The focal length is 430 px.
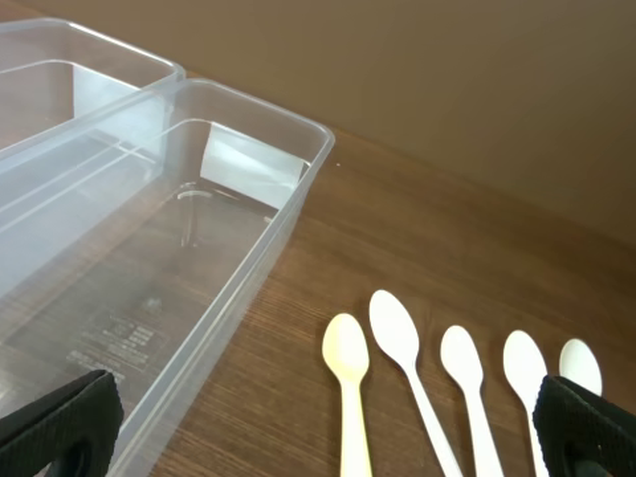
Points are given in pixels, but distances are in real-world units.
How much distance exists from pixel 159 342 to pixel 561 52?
0.519 m

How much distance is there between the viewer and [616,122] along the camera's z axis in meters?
0.512

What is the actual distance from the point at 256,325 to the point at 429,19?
41.8 cm

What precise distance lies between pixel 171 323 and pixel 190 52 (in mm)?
464

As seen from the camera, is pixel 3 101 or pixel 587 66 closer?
pixel 3 101

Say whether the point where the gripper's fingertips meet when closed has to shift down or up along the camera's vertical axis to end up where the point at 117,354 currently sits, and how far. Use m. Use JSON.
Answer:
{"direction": "down", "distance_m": 0.034}

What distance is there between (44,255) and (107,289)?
47 millimetres

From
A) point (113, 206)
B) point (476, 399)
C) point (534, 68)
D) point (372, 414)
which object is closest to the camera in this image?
point (372, 414)

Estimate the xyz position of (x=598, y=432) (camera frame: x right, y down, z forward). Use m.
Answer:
(0.049, 0.034, 0.073)

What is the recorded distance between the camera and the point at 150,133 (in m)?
0.336

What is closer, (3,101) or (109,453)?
(109,453)

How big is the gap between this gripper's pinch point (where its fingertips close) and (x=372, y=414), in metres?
0.200

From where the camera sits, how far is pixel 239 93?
35.6 cm

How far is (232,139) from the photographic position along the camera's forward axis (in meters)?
0.376

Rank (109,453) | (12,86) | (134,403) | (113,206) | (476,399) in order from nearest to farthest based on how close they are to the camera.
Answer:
(109,453) < (134,403) < (476,399) < (113,206) < (12,86)

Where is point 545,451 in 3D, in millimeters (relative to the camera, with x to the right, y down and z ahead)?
(49, 46, 91)

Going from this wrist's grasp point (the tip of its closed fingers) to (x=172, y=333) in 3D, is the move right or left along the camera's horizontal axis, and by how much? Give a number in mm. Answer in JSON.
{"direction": "left", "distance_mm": 95}

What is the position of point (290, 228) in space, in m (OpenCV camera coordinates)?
(-0.024, -0.009, 0.386)

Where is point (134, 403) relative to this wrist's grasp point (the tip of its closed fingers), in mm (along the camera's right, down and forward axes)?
(-103, 56, 142)

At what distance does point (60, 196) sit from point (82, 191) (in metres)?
0.022

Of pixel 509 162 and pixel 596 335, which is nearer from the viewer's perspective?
pixel 596 335

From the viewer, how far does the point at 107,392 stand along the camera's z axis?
0.092 meters

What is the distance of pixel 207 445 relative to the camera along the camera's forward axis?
0.233 metres

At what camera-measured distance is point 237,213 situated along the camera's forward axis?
391 mm

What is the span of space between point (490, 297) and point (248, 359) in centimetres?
24.6

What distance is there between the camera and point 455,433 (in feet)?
0.923

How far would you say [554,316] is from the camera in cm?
41.3
